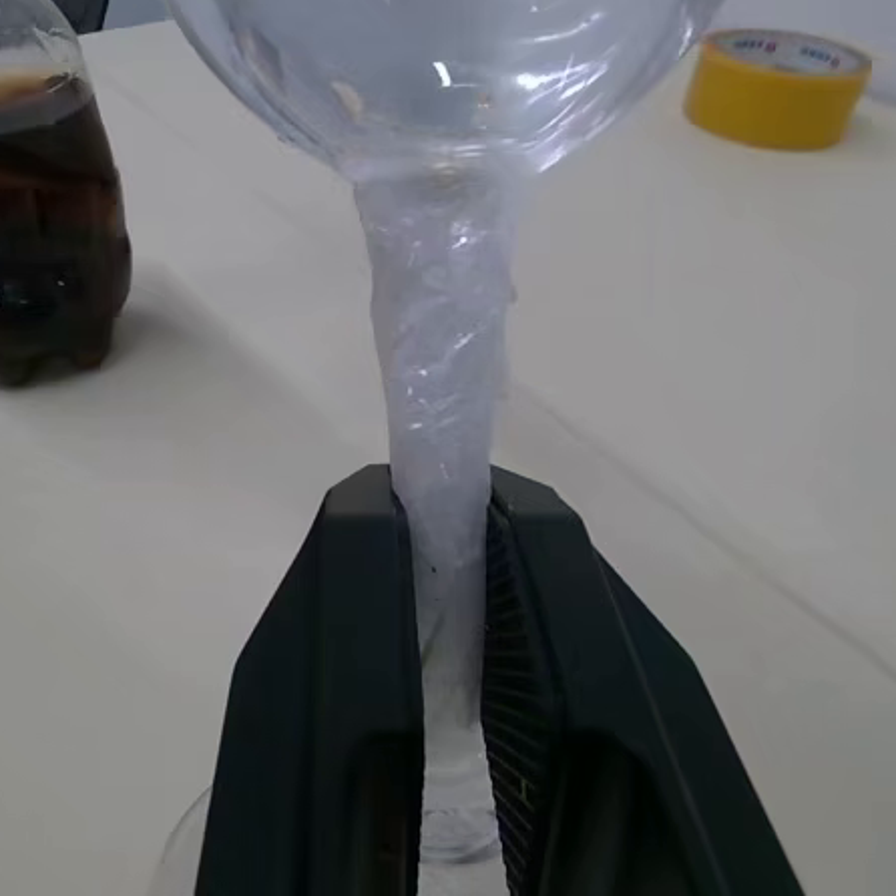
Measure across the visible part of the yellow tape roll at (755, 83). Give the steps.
True size: about 8.3 cm
Edge pixels: (696, 69), (852, 108)
Apparent size = sqrt((852 - 696)^2 + (108 - 69)^2) = 161 px
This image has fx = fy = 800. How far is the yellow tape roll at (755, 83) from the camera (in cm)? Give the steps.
Distance from the camera = focal length * true size / apparent size = 800 * 8.3 / 161 = 41.2 cm
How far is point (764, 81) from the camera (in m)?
0.417
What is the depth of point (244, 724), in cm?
6.1
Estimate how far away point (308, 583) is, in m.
0.070
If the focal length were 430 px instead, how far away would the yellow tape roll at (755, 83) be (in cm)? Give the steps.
Distance from the camera = focal length * true size / apparent size = 430 * 8.3 / 161 = 22.2 cm
